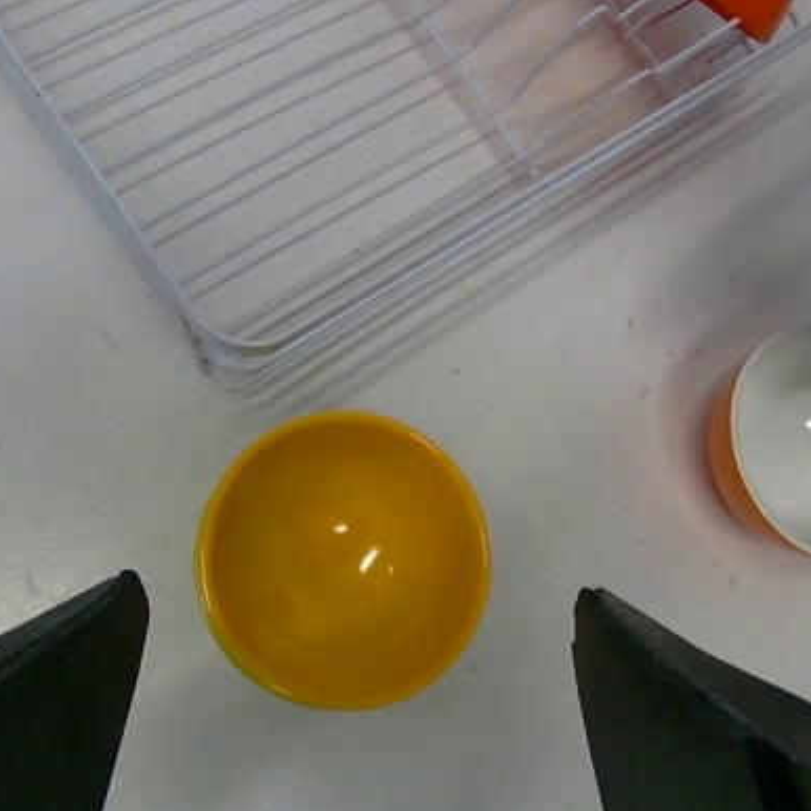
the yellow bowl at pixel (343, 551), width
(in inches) 4.4in
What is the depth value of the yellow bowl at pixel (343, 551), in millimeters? 343mm
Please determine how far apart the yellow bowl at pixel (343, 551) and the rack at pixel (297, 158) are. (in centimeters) 19.9cm
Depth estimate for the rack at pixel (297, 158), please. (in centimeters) 40.0cm
